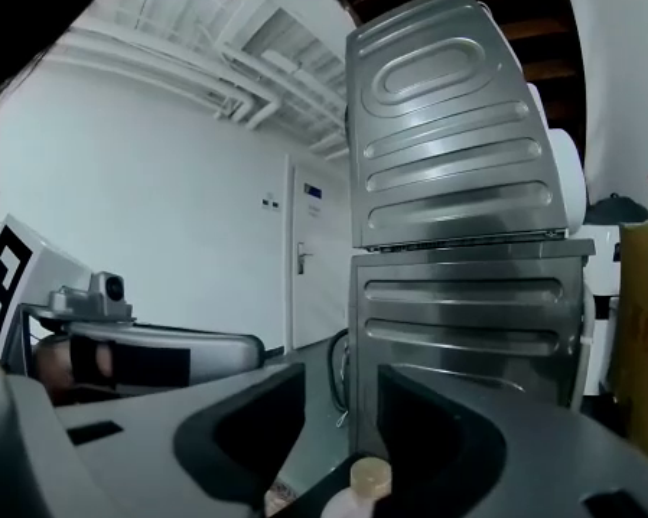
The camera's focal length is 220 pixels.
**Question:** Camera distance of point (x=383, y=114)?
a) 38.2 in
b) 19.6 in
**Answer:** b) 19.6 in

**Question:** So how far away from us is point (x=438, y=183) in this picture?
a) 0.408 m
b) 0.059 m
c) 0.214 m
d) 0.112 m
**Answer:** a) 0.408 m

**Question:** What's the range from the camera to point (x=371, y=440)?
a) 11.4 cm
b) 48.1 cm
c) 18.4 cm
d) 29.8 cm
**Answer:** b) 48.1 cm

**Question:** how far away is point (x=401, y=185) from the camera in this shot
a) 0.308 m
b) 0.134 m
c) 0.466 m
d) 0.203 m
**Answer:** c) 0.466 m

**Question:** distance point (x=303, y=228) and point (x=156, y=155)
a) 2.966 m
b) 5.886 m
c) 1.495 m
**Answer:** c) 1.495 m

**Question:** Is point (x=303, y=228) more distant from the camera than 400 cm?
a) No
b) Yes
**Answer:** a) No

